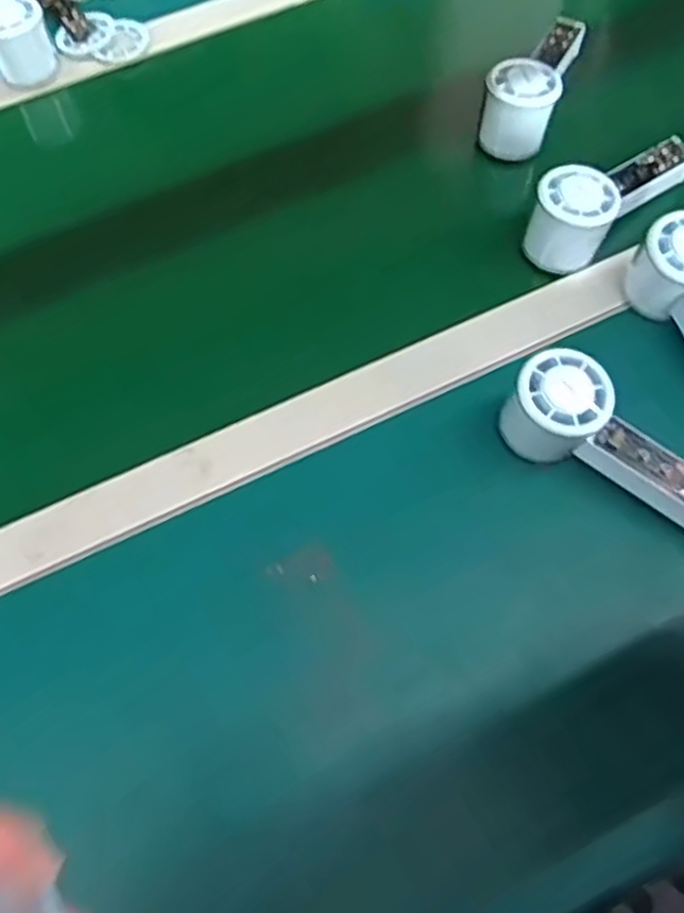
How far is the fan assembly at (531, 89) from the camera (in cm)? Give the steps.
Opposite edges: (558, 17), (499, 161)
True span: about 13.2 cm
Span in the image = sqrt((558 - 499)^2 + (161 - 17)^2) = 156 px
Focal length: about 760 px
Distance from the camera = focal length * true span / span in the image = 760 * 13.2 / 156 = 64.3 cm
